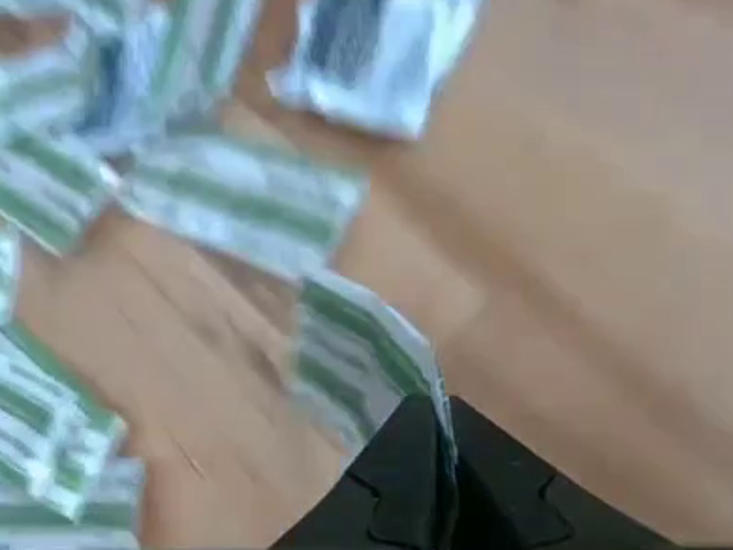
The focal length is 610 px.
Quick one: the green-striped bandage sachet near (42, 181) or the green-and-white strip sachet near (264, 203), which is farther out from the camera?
Farther: the green-striped bandage sachet
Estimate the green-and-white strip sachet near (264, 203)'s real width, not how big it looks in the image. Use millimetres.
My estimate is 34 mm.
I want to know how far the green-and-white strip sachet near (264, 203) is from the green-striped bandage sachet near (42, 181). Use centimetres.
Close to 9.0 cm.
